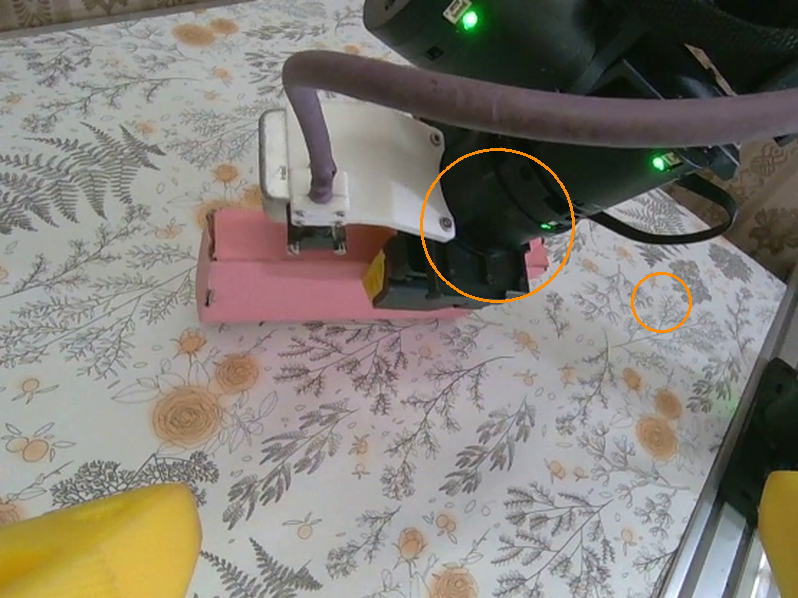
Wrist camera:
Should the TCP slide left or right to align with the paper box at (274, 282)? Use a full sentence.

In the photo, the paper box at (274, 282) is found to the left of the gripper.

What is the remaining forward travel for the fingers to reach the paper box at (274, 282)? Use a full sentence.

Looking down the gripper's axis, the fingertips are behind the paper box at (274, 282) by 8.8 in.

